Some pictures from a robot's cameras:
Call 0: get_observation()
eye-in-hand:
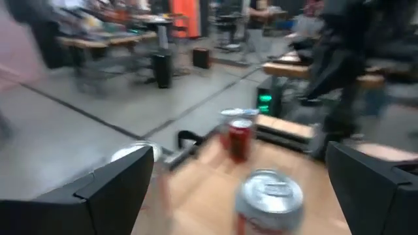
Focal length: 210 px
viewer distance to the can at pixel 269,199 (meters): 0.2
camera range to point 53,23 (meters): 3.7
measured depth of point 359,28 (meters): 0.3
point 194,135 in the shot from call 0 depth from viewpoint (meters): 0.7
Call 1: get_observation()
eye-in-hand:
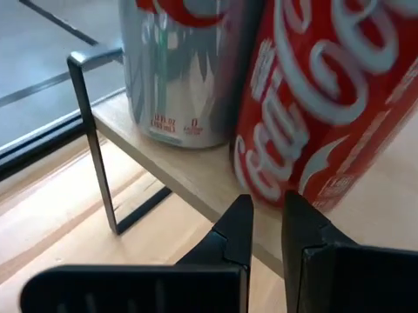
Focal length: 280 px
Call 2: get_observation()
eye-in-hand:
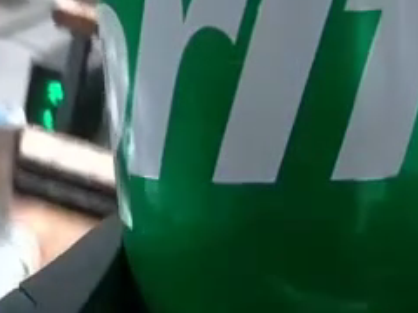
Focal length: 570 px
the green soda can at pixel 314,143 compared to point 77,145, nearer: green soda can at pixel 314,143
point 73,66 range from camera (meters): 1.9
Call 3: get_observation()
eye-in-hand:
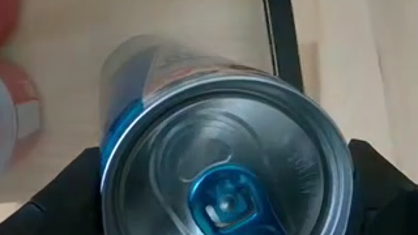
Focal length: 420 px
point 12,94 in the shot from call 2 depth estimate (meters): 3.0
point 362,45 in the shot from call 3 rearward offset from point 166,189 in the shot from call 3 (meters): 0.3
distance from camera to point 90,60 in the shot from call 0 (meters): 3.1
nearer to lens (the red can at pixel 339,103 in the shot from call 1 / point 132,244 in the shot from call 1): red can at pixel 339,103 in the shot from call 1
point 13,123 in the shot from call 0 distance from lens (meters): 2.6
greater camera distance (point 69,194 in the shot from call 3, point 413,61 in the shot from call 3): point 413,61 in the shot from call 3
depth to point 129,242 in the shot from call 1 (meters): 0.3
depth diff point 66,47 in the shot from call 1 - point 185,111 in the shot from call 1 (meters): 1.9
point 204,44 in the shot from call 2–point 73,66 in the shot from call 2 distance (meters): 1.9
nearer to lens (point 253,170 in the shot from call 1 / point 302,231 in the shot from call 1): point 302,231 in the shot from call 1
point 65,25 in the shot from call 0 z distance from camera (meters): 3.4
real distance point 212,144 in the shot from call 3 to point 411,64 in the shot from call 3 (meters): 0.4
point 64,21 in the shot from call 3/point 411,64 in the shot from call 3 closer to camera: point 64,21 in the shot from call 3
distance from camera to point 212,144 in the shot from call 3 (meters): 0.1
